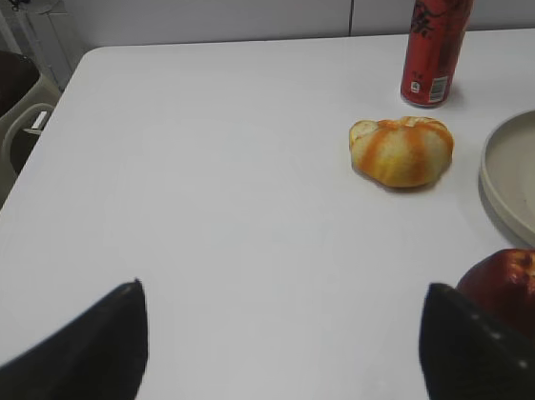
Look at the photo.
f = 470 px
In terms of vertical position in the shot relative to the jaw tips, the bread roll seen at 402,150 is further up.
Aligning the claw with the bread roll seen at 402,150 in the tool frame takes 11.8 cm to the right and 4.5 cm down.
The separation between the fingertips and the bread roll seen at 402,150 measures 35.6 cm.
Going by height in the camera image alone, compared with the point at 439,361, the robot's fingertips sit higher.
